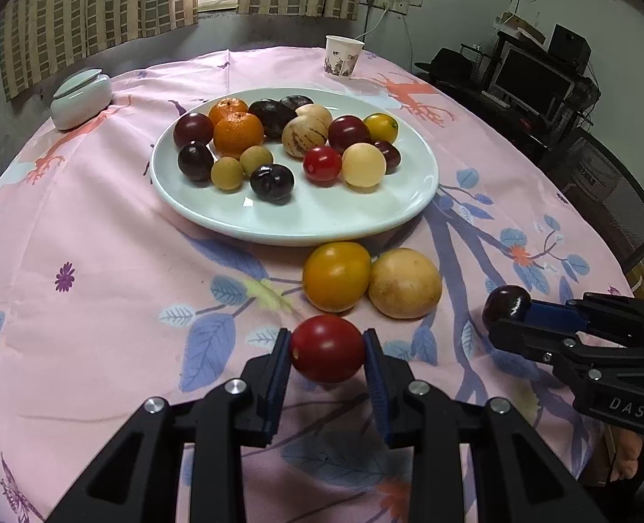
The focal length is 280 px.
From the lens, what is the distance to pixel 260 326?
0.488ft

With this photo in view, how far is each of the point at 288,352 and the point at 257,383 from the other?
2.2 cm

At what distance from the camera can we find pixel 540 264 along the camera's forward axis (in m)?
0.205

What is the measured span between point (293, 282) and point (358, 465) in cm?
11.4

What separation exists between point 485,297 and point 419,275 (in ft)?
0.251

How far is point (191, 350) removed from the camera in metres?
0.135

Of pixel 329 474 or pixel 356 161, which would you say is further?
pixel 356 161

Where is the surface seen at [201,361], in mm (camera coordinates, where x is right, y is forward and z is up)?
(-65, 132, -54)

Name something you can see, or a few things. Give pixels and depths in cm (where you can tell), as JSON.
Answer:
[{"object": "red tomato", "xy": [326, 348], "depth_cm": 10.3}, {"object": "paper cup", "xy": [344, 56], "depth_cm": 39.2}, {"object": "orange-yellow tomato", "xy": [337, 276], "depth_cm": 14.3}, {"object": "plate", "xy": [326, 219], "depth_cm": 19.8}, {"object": "lidded china jar", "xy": [80, 99]}, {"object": "dull tan round fruit", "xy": [404, 282], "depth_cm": 14.6}]

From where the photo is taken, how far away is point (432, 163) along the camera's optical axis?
22.2 cm

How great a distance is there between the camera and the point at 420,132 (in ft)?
1.052

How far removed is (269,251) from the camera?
0.181 m

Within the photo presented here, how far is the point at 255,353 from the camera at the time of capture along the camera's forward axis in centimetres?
13.9

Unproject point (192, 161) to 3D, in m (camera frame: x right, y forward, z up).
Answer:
(-0.100, 0.185, 0.077)

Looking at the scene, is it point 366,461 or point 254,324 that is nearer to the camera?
point 366,461

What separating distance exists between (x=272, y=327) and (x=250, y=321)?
1.3 cm

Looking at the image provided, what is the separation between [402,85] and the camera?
0.431 m

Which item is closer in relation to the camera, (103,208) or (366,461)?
(366,461)
